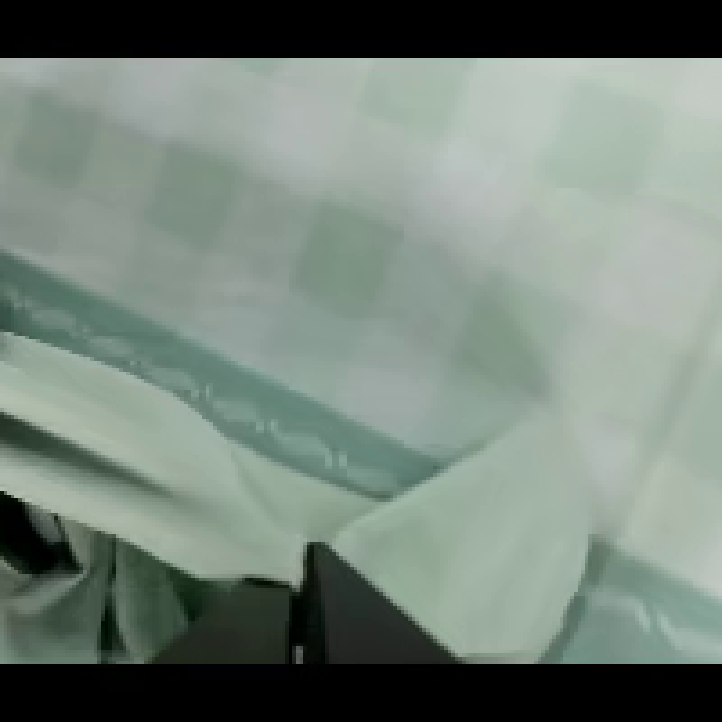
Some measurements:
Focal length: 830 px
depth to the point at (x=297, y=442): 38 centimetres
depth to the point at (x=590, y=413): 35 centimetres
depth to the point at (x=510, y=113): 36 centimetres
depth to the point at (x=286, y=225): 38 centimetres
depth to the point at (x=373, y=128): 37 centimetres
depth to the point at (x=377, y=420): 37 centimetres
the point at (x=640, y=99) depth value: 35 centimetres
